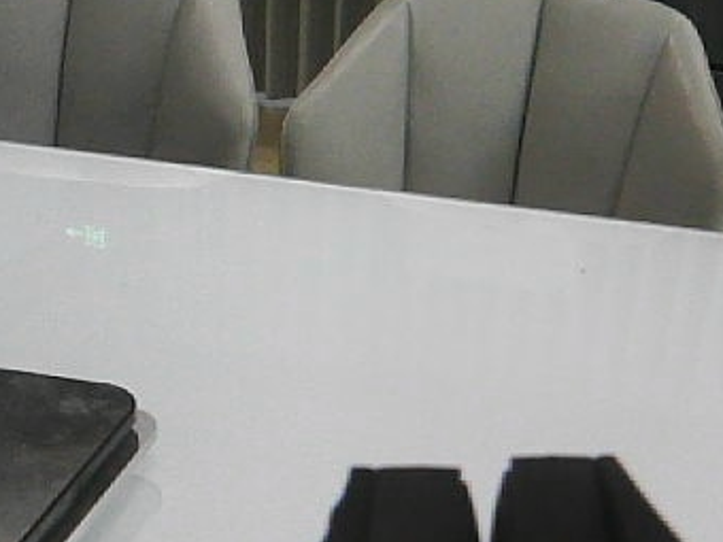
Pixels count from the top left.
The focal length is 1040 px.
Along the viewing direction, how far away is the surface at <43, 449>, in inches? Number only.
17
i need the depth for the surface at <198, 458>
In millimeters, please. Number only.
500
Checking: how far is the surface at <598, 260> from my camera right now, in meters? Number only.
0.78
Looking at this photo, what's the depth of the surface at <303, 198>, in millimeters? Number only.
867
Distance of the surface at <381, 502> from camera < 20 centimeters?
yes
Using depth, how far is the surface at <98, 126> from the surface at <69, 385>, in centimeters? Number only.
80
